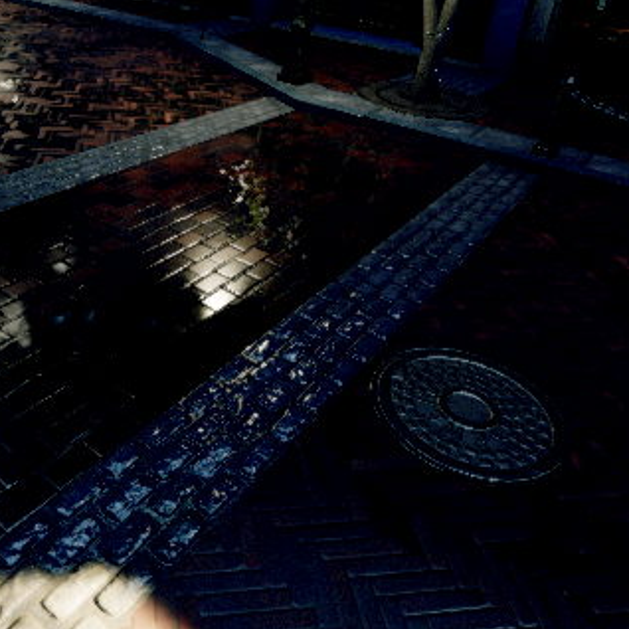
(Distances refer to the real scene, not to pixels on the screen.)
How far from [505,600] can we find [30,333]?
2729 millimetres

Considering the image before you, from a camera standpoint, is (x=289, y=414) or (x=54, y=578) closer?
(x=54, y=578)

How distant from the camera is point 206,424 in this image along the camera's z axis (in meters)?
3.28

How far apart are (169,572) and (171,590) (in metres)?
0.07

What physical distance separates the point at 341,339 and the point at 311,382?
19.1 inches

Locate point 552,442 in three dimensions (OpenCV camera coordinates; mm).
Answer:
(1198, 617, 3618)

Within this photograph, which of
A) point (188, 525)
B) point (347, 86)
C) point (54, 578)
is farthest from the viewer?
point (347, 86)

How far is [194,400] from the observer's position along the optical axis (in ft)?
11.2

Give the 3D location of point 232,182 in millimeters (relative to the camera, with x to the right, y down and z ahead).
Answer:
(-804, -1279, 5863)

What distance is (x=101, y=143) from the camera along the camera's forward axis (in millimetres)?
6300

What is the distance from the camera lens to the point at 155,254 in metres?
4.57

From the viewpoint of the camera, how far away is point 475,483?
3.29 m

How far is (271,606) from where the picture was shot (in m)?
2.60

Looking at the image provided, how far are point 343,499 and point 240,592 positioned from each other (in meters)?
0.66

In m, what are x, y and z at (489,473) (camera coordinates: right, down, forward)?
(0.81, 0.73, 3.35)

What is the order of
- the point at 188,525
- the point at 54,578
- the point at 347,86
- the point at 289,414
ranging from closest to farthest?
1. the point at 54,578
2. the point at 188,525
3. the point at 289,414
4. the point at 347,86

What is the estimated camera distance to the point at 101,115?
7.05 meters

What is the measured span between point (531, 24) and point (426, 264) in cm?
779

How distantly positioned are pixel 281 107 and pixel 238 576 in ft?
22.0

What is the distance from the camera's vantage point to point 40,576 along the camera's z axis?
249cm

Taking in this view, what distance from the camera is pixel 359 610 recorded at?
8.74ft

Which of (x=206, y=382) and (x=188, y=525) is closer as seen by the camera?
(x=188, y=525)
